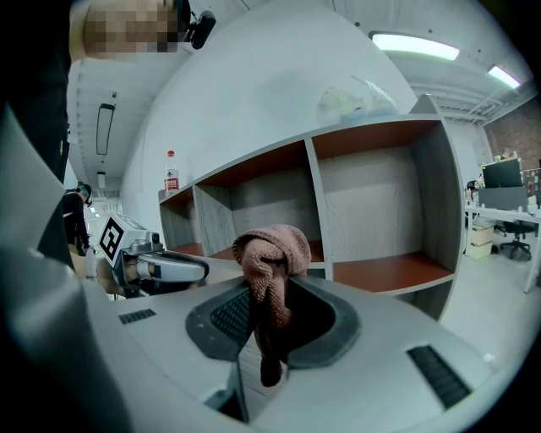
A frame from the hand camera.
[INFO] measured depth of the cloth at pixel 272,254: 9.0 cm.
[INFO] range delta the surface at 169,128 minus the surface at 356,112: 49.4 cm.
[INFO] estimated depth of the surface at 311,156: 18.9 cm.
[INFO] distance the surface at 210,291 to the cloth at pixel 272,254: 4.9 cm.
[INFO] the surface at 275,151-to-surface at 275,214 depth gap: 14.5 cm.
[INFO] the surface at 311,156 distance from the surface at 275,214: 21.1 cm.
